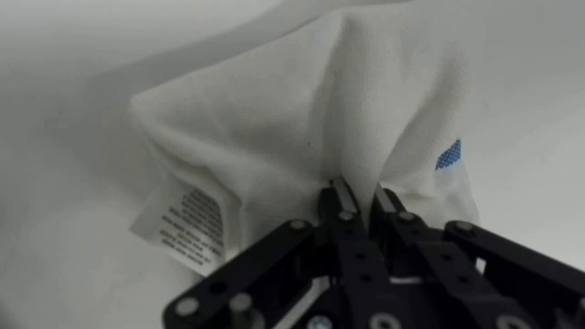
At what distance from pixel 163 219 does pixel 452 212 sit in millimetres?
147

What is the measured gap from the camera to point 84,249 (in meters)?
0.166

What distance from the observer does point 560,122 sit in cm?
21.5

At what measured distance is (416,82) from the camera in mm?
154

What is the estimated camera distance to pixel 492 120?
0.202 m

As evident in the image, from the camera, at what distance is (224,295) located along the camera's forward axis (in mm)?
87

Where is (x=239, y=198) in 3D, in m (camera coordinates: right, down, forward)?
(-0.026, 0.015, 0.156)

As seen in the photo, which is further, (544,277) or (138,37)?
(138,37)

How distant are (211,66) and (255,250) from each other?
0.085m

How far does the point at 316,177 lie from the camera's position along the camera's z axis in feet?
0.537

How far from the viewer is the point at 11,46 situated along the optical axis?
14.1cm

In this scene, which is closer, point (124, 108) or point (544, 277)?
point (544, 277)

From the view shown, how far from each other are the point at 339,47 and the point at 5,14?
5.51 inches

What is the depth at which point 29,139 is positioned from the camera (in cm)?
15.0

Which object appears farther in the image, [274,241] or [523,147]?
[523,147]

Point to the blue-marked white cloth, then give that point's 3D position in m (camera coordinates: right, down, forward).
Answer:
(283, 119), at (-0.005, -0.021, 0.153)

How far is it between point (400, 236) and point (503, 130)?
0.132 metres

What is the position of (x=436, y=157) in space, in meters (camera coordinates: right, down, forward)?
(0.069, -0.004, 0.164)
